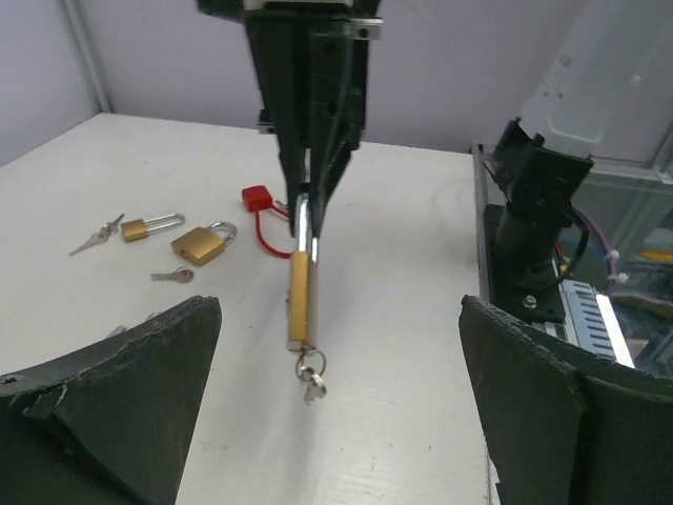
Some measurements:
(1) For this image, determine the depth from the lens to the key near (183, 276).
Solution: It's roughly 43.7 cm from the lens.
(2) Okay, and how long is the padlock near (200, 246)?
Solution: It's 7.5 cm long.
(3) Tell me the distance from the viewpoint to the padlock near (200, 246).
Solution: 45.7 cm, roughly.
